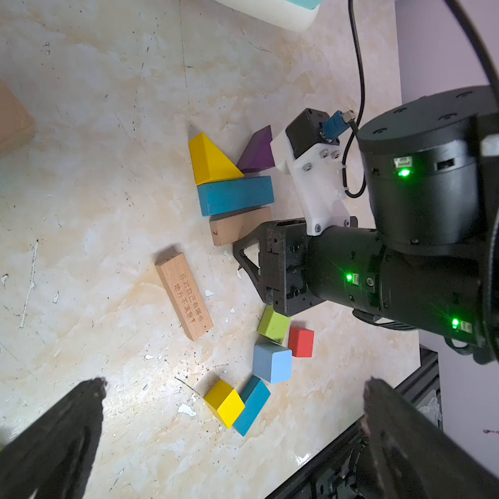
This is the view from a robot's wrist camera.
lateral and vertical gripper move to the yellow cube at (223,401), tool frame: left by 0.4 cm and down by 16.0 cm
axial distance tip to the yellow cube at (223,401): 10.9 cm
